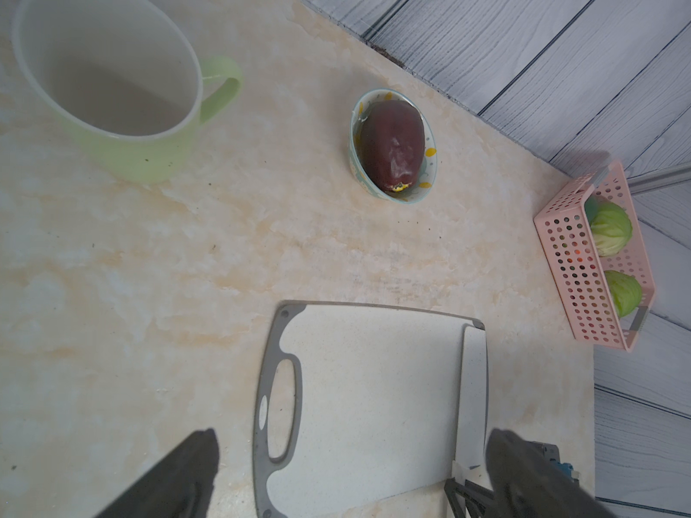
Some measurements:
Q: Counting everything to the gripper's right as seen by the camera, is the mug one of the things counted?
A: No.
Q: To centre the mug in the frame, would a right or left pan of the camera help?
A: Left.
